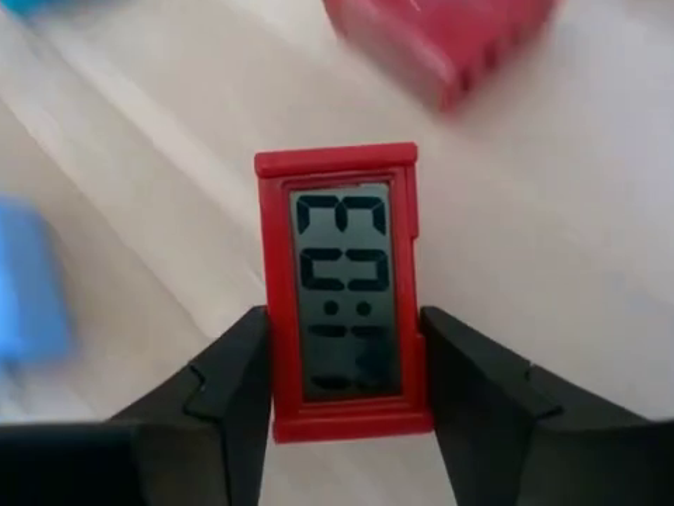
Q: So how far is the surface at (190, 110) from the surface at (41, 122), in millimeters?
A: 72 mm.
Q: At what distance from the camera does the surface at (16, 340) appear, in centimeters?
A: 13.6 cm.
